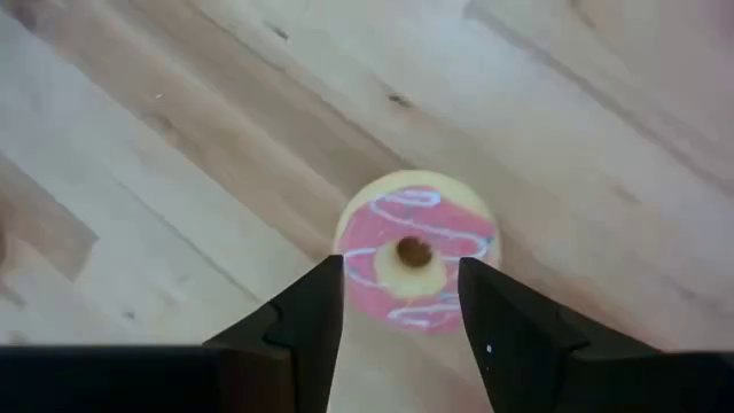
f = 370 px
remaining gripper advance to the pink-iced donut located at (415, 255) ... 7 centimetres.
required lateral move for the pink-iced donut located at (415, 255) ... Right.
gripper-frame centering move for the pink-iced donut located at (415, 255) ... 1 centimetre to the right, 3 centimetres down.
